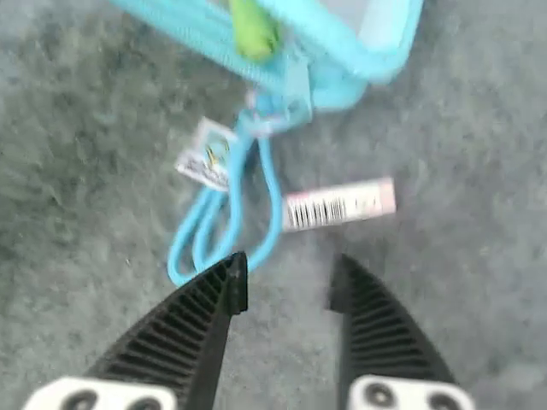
A string stretched from the point at (281, 81) to the pink barcode label at (338, 206) would measure 6.6 cm.
From where the picture was taken, the pink barcode label at (338, 206) is about 18.8 cm away.
Along the camera's viewing axis, the point at (427, 75) is 20.1 cm out.
The distance from the camera to the point at (211, 352) comes out to 9.6 cm.
The distance separating the point at (185, 79) and the point at (17, 203) is roughly 10.1 cm.
